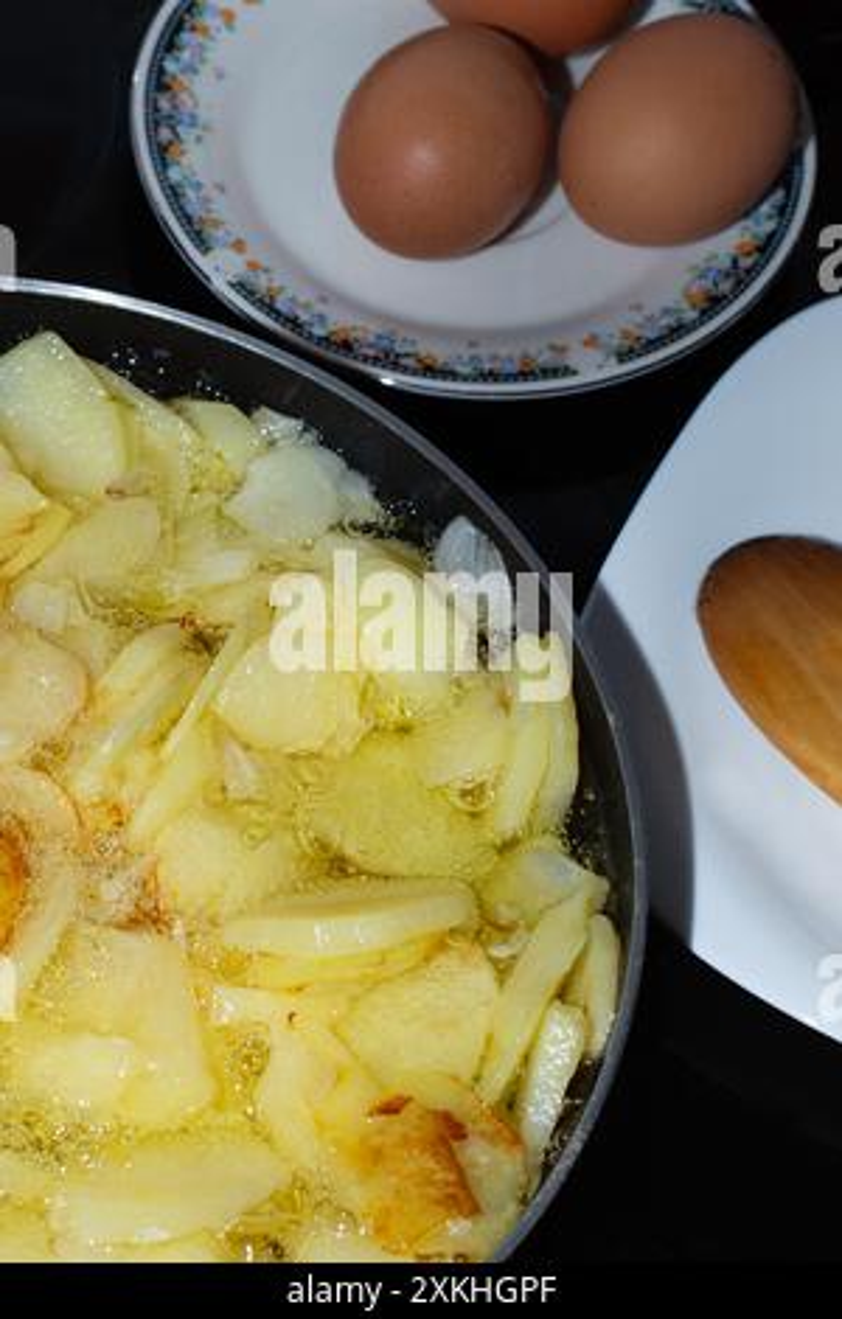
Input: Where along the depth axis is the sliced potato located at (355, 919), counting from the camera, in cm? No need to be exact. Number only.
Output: 52
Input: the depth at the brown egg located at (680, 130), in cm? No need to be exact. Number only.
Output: 68
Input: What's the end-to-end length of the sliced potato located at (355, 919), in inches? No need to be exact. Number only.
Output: 2
